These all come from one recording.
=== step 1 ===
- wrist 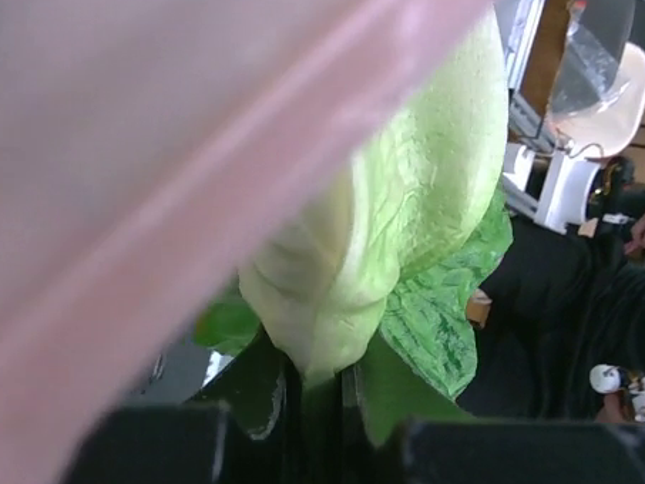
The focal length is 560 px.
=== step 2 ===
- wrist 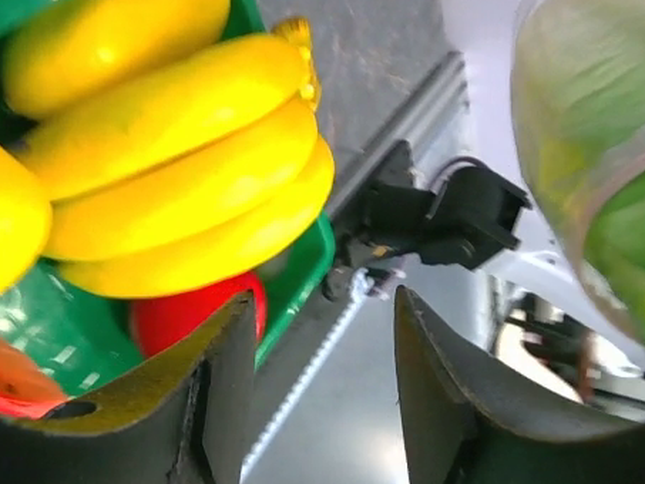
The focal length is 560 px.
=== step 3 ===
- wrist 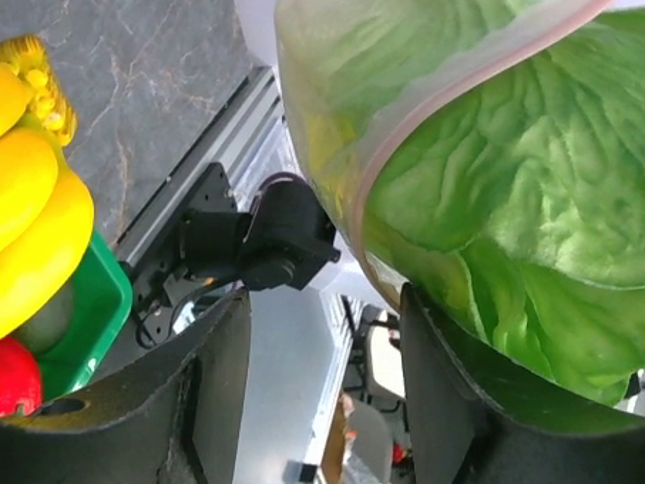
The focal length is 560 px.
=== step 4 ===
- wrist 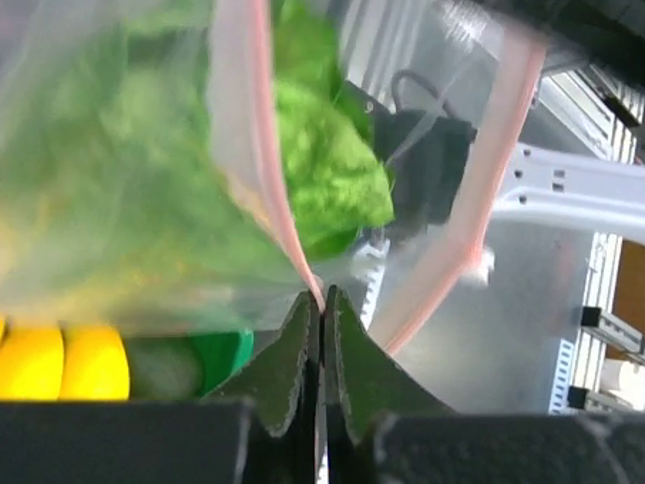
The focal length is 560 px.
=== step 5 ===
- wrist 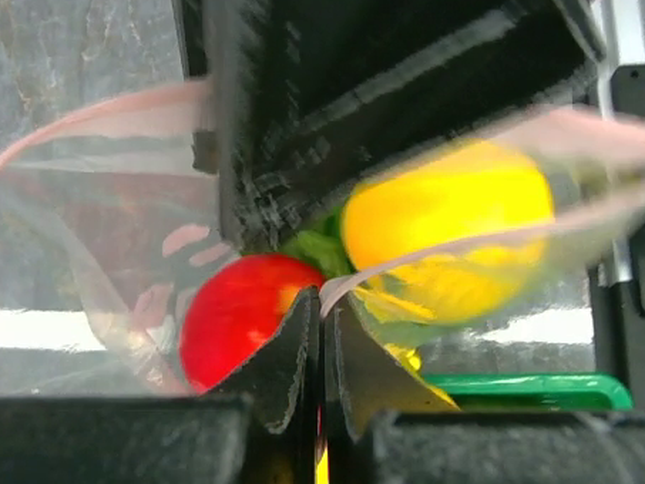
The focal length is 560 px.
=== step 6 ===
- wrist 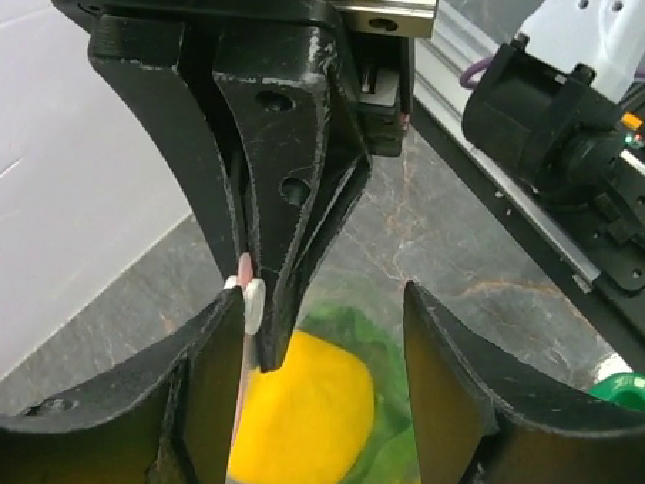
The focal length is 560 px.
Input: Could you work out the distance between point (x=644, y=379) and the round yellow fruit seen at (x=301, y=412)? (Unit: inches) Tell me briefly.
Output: About 8.4 inches.
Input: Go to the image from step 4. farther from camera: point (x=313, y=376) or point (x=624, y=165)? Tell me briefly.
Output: That's point (x=624, y=165).
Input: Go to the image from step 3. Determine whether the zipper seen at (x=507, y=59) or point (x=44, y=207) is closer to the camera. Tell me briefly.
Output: The zipper seen at (x=507, y=59), by the look of it.
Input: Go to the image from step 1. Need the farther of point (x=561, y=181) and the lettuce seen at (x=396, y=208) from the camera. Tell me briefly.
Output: Point (x=561, y=181) is further away.
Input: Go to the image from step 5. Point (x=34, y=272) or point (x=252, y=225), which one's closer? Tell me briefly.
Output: Point (x=252, y=225) is the nearer one.
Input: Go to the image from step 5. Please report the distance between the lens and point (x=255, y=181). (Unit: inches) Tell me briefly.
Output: 4.2 inches from the camera.
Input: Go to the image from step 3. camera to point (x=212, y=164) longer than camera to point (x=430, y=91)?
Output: Yes
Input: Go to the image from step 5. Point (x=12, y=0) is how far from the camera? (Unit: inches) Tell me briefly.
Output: Looks like 21.8 inches.
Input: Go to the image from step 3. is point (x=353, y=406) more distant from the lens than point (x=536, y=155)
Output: Yes
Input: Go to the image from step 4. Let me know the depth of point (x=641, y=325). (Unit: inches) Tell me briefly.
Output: Estimated at 46.1 inches.
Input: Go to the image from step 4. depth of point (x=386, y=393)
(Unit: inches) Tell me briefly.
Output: Depth: 3.2 inches.
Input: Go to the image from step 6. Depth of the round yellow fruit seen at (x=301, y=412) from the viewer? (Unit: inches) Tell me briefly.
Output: Somewhere near 9.2 inches.
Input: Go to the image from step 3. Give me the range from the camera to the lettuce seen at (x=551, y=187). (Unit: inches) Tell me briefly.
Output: Estimated at 5.0 inches.
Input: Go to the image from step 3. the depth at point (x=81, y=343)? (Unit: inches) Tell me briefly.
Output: Close to 13.3 inches.
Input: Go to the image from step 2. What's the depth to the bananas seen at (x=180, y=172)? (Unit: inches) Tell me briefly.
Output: I'd say 9.8 inches.
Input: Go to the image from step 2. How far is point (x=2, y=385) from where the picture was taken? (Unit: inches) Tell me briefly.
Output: I'd estimate 8.5 inches.
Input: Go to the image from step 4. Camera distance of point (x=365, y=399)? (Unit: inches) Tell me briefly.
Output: The camera is 3.1 inches from point (x=365, y=399).
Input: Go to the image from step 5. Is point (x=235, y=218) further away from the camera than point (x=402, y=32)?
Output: Yes
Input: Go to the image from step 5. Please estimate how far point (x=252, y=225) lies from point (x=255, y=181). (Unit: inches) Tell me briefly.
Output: Roughly 0.6 inches.
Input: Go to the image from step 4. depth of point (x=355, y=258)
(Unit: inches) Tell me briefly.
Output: 20.8 inches or so.
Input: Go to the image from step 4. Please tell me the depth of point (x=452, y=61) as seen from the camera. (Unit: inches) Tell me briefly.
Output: 24.4 inches or so.
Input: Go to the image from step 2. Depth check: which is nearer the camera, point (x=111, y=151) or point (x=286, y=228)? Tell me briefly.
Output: Going with point (x=111, y=151).
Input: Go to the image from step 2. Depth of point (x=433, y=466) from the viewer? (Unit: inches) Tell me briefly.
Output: Roughly 3.6 inches.
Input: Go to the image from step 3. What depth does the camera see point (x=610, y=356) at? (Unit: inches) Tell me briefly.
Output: The camera is 5.5 inches from point (x=610, y=356).
